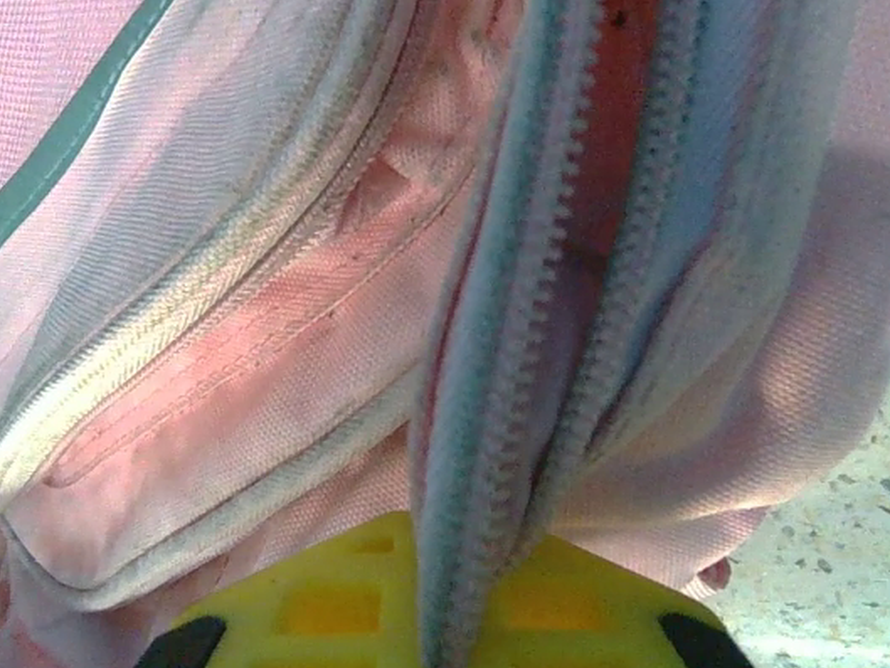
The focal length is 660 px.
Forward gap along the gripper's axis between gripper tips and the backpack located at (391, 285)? approx. 46 mm
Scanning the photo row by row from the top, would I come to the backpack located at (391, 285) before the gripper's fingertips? yes
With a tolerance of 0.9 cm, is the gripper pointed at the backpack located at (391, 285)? no
